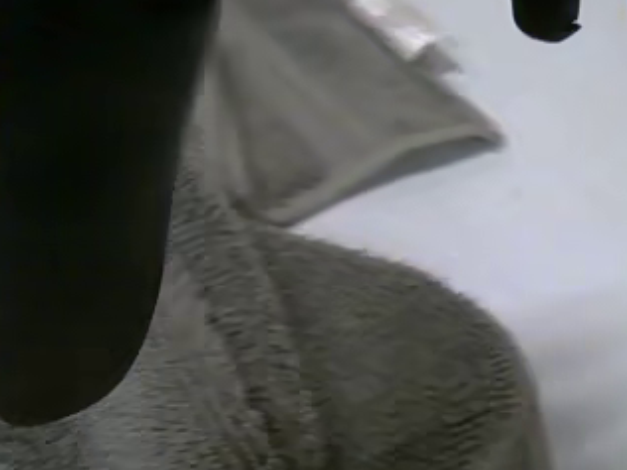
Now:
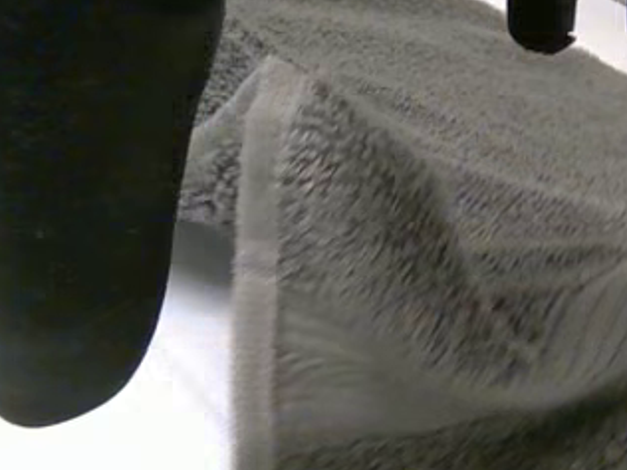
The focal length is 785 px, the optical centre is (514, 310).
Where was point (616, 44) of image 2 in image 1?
out of view
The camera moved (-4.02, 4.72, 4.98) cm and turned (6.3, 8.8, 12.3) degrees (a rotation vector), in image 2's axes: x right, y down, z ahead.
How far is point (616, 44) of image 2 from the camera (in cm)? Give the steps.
In image 1: out of view, so can't triangulate
Estimated depth ≈ 59.0 cm
